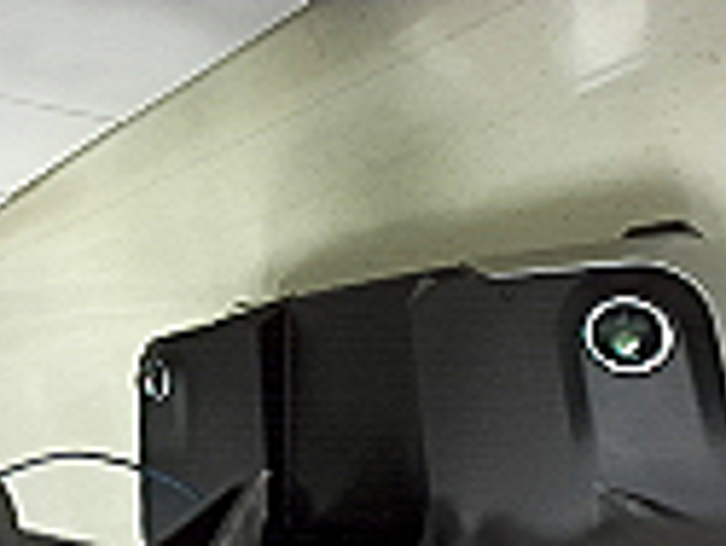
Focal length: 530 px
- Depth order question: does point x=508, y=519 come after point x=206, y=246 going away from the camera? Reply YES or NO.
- NO
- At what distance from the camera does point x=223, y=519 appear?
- 12.4 centimeters
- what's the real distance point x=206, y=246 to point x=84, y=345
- 50.6 centimeters
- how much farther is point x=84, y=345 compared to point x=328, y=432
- 70.9 centimeters
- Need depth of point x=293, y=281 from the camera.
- 89.4 centimeters
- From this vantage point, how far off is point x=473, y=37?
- 71.7 centimeters
